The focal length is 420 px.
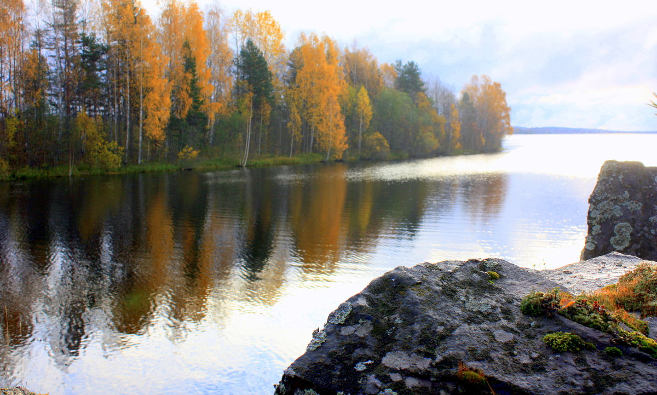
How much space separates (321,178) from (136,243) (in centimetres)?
1854

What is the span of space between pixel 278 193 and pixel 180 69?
1918cm

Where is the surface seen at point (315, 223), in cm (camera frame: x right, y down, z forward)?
(-46, 90, 1427)

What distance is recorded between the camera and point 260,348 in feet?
19.6

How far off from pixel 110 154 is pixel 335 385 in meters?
30.9

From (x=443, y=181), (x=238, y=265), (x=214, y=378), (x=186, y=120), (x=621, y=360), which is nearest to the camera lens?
(x=621, y=360)

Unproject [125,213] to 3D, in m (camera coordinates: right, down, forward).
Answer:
(-7.59, 0.59, 15.68)

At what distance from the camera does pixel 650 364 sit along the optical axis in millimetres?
2180

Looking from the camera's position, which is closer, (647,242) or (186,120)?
(647,242)

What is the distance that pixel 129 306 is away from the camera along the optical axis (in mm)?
7367

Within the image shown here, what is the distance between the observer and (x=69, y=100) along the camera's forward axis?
97.0 feet

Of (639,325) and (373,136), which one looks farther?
(373,136)

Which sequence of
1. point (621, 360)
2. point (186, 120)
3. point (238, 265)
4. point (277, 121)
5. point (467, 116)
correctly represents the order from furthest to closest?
point (467, 116) → point (277, 121) → point (186, 120) → point (238, 265) → point (621, 360)

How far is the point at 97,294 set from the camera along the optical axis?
7.92 metres

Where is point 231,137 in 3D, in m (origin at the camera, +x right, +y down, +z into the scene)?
(-9.17, -5.71, 39.75)

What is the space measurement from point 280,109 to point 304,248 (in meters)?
37.0

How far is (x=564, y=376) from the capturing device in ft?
7.25

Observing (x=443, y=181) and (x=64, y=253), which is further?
(x=443, y=181)

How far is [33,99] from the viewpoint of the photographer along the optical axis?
90.0 feet

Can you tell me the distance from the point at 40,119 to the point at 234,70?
20.7 m

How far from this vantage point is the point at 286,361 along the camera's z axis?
5602 mm

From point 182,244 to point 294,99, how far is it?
117ft

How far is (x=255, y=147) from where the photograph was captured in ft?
139
